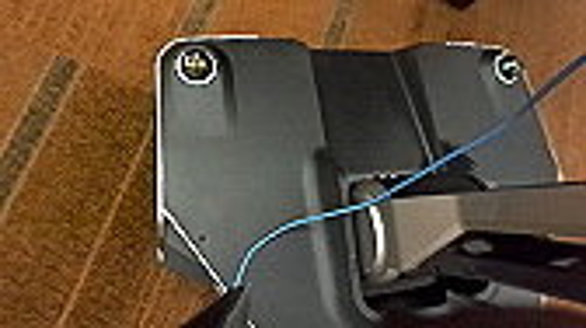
Pixel <517, 144> is it farther from camera than pixel <88, 47>?
No
Which one is closer up, pixel <524, 176> or pixel <120, 207>?
Pixel <524, 176>
how far away is pixel <430, 64> from the camera in this shot
Measure in inches.
21.7 in
Which is closer to the camera if you compare pixel <308, 259> and pixel <40, 176>?
Pixel <308, 259>
How far is pixel <517, 144> away from pixel <40, 176>? Measure in inches.
35.4 in
Please compute the straight-line distance between pixel <120, 207> and pixel <524, 176>. Measure in inches.
30.1 in
Checking: how far is pixel <88, 47> from pixel <430, 64>? Measure in inches.
27.4 in
